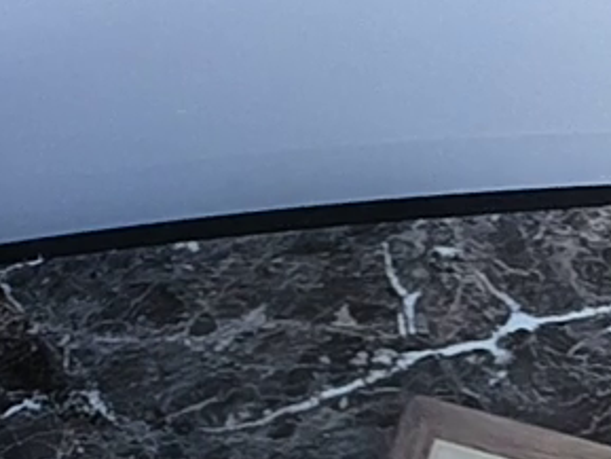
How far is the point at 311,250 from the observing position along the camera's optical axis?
1.520ft

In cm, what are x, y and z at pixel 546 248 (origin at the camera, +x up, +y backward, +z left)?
(-1.0, -44.7, -15.3)

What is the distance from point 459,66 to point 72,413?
30.7 cm

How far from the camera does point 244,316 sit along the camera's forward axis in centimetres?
43.6

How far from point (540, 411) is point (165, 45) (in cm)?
29.3

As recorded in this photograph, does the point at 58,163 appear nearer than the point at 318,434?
No

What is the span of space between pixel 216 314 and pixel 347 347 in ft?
0.28

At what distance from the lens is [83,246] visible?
19.68 inches

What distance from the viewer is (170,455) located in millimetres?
380

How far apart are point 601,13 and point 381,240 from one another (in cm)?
19.8

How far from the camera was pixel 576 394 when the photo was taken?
0.38 m

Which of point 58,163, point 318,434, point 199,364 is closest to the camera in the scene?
point 318,434

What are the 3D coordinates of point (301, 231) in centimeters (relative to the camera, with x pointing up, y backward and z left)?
(-0.1, -47.4, 0.3)

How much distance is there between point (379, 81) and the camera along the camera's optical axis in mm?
430

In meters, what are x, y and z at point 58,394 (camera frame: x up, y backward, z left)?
(-0.097, -0.413, 0.150)

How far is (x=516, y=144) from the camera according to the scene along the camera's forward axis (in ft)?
1.54

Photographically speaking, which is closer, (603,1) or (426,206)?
(603,1)

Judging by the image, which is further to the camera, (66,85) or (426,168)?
(426,168)

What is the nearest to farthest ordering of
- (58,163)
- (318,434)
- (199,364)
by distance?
(318,434)
(199,364)
(58,163)

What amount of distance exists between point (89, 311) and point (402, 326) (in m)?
0.20

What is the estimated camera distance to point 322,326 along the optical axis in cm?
42.5

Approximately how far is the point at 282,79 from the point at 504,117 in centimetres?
14.3

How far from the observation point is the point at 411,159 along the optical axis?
1.561ft
